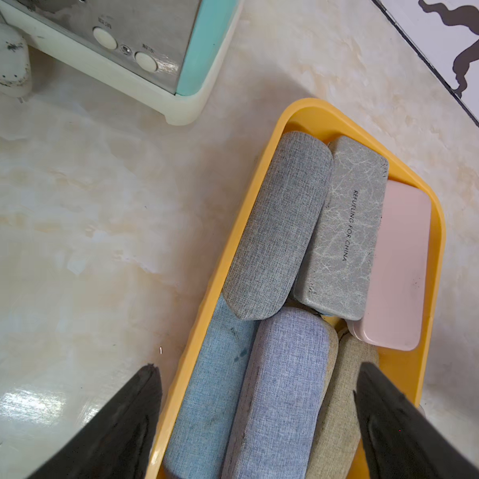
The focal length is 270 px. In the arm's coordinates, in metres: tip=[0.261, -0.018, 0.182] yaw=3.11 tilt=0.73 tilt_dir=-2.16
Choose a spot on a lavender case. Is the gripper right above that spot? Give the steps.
Lavender case: pixel (283, 394)
Where the gripper would land: (192, 329)
Offset right in the picture ≈ 0.066 m
Offset up in the picture ≈ -0.047 m
Picture right, in the arm's axes = (cos(yaw), sin(yaw)) = (cos(3.11), sin(3.11)) = (-1.000, 0.032)
Picture up, in the arm's axes = (-sin(yaw), cos(yaw)) = (-0.032, -1.000)
Move = offset right * picture right + offset up * picture up = 0.066 * (-1.000, 0.032) + (-0.047) * (-0.032, -1.000) = (-0.064, 0.049) m
Goal = tip + move = (0.261, -0.018) + (-0.064, 0.049) = (0.197, 0.031) m
Length of the move = sqrt((-0.064)^2 + 0.049^2) = 0.081 m
Lined up (within 0.02 m)? 0.081 >= 0.02, so no
